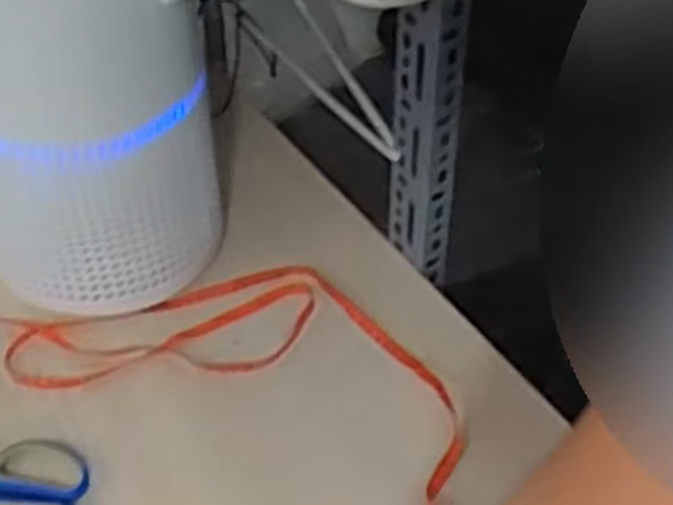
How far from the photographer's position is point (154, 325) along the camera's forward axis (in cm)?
83.0

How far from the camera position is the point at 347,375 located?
0.796 meters

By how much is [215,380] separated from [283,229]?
16.9 centimetres

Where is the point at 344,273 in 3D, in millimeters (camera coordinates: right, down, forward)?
(7, 18, 872)

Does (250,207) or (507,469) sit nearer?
(507,469)

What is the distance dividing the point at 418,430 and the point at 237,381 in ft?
0.482

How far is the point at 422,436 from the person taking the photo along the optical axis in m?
0.750

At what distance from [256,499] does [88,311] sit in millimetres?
220

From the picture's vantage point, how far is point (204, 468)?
0.741 m

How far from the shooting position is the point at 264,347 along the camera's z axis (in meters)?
0.815

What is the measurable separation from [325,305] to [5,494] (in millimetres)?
284

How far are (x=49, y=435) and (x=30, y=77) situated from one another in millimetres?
259

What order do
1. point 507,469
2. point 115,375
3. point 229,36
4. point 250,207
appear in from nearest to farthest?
point 507,469 < point 115,375 < point 250,207 < point 229,36

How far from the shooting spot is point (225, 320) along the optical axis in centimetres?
83.5

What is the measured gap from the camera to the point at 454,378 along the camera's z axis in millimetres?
780

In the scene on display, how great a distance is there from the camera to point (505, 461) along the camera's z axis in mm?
723

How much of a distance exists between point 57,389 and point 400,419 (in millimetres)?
264

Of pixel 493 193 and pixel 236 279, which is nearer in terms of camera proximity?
pixel 236 279

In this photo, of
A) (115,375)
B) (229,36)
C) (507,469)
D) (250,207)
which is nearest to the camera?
(507,469)

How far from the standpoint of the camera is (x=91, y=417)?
2.515 ft

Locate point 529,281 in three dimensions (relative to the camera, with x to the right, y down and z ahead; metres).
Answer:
(0.194, 0.029, 1.008)

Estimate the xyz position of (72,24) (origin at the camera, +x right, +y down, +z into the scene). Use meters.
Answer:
(-0.167, -0.145, 0.665)

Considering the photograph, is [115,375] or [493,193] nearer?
[115,375]
